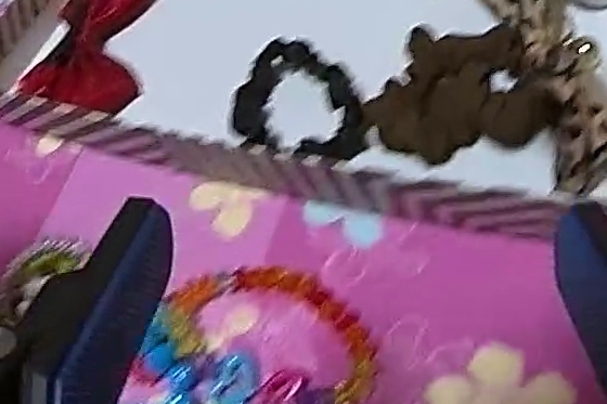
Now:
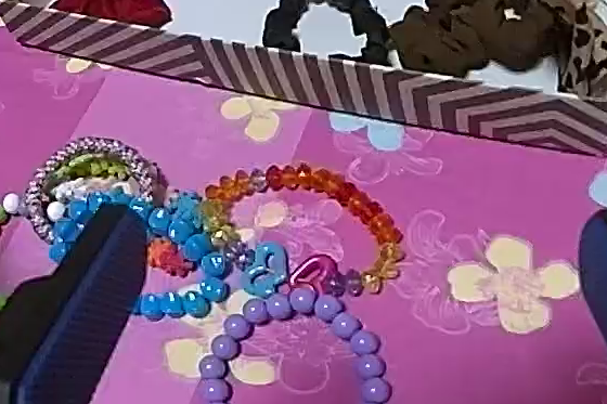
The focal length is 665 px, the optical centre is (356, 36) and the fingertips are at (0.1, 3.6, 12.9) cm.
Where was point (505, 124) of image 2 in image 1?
[492, 220]
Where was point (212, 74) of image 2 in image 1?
[180, 160]
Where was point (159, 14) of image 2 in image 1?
[126, 90]
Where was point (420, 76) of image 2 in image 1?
[396, 171]
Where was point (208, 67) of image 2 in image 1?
[173, 155]
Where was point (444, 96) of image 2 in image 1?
[423, 194]
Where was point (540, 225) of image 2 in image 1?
[531, 330]
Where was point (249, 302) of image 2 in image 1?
out of view
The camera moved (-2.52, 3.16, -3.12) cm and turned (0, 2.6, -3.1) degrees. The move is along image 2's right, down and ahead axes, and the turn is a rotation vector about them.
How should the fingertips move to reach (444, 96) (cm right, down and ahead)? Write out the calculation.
Same point in image 1: (423, 194)
Lens distortion: small
Corrected for the turn = (423, 194) rotated by (0, -2.6, 3.1) degrees = (384, 196)
Disparity in y = 196 - 96 = 100 px
Pixels from centre = 196 - 36 = 160 px
Depth = (focal length × move down - pixels from centre × move ahead) / disparity = (665 × 3.16 - 160 × (-3.12)) / 100 = (2101.4 - (-499.2)) / 100 = 2600.6 / 100 = 26.0 cm
Right of the camera = (x - centre x) × depth / focal length = (444 - 356) × 26.0 / 665 = 3.4 cm
Down from the camera = (y - centre y) × depth / focal length = (96 - 36) × 26.0 / 665 = 2.3 cm
Offset = (right, down, depth) - fingertips = (3.4, 2.3, 26.0) - (0.1, 3.6, 12.9) = (3.3, -1.3, 13.1) cm
If I closed now, would that point be between the fingertips? no
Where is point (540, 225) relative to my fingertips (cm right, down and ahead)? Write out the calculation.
Same point in image 1: (531, 330)
Lens distortion: too large to triangulate
Depth by eye ≈ 23.8 cm
Right of the camera ≈ 7.0 cm
Down from the camera ≈ 7.2 cm
Offset = (right, down, depth) - fingertips = (7.0, 7.2, 23.8) - (0.1, 3.6, 12.9) = (6.9, 3.6, 10.9) cm
If I closed now, would that point be between the fingertips? no
